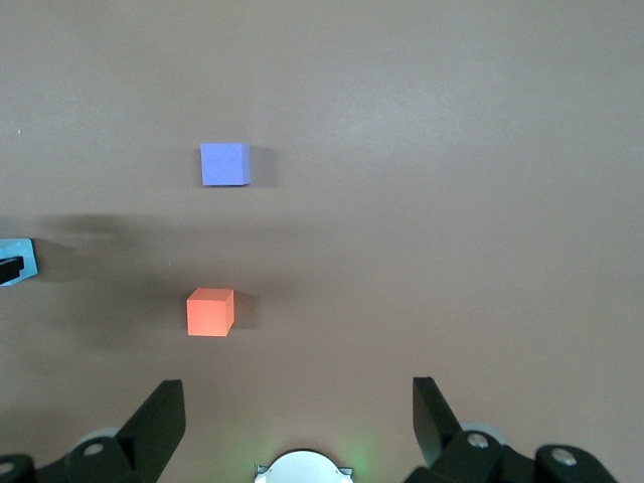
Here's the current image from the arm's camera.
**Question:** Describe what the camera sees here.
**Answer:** A few small coloured blocks sit on a plain grey-brown surface, casting soft shadows. Dark gripper parts reach in from the bottom edge, with a rounded white part between them. At the left edge, a light blue object is partly cut off, with a black part in front of it.

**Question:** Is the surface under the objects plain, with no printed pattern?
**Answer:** Yes, it's plain.

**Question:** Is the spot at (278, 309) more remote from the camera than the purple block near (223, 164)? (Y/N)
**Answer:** Y.

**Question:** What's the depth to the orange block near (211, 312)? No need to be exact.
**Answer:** The orange block near (211, 312) sits about 0.61 m away.

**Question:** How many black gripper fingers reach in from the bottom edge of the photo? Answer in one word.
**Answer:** Two

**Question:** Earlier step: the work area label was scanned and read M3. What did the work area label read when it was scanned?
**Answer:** M3

